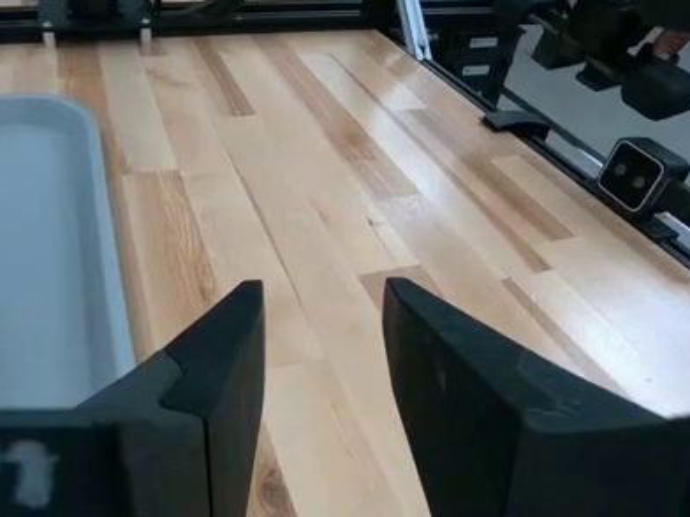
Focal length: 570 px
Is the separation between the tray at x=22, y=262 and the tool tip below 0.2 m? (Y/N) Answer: N.
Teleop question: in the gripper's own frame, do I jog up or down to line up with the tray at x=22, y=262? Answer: Down.
